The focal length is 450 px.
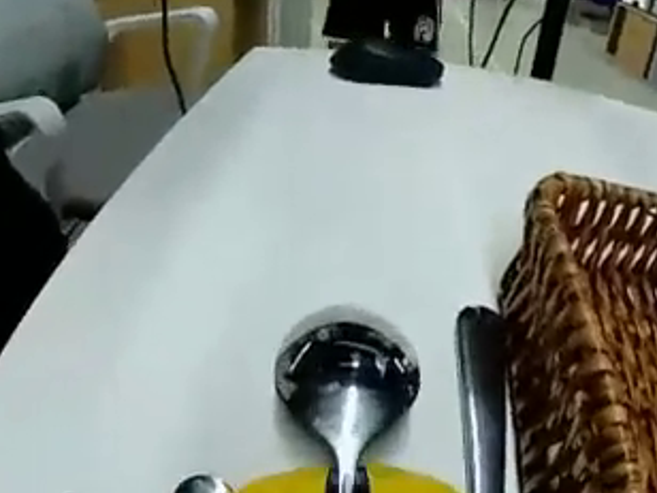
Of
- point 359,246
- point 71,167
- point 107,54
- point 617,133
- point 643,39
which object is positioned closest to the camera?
point 359,246

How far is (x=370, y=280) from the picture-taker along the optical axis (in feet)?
0.610

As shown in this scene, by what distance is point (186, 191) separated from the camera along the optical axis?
23.2 cm

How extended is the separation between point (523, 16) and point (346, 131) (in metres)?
6.251

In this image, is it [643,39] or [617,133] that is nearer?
[617,133]

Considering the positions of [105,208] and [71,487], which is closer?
[71,487]

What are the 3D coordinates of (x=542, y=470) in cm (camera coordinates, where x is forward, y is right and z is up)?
(10.6, 6.1, -6.4)

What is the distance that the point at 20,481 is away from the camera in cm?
10.7

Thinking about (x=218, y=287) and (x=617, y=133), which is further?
(x=617, y=133)

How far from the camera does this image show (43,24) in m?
0.815

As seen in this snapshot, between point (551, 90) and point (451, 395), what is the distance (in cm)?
39.2

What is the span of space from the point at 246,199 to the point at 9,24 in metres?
0.967

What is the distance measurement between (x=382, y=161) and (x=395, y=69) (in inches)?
5.66

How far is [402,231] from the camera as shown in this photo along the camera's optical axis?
21.1 cm

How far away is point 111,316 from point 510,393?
0.154 m

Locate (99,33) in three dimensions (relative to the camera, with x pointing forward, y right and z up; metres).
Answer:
(0.970, -0.600, 0.561)

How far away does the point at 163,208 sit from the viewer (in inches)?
8.65

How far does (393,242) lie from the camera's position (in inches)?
8.10

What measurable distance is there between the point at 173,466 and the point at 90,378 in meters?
0.048

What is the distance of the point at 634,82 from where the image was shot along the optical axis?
142.92 inches

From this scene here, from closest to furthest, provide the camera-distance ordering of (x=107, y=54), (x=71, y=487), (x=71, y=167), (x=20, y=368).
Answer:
(x=71, y=487) < (x=20, y=368) < (x=71, y=167) < (x=107, y=54)

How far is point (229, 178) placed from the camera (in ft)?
0.799

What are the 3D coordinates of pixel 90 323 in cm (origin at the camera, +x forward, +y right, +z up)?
(16.0, -9.5, -3.0)
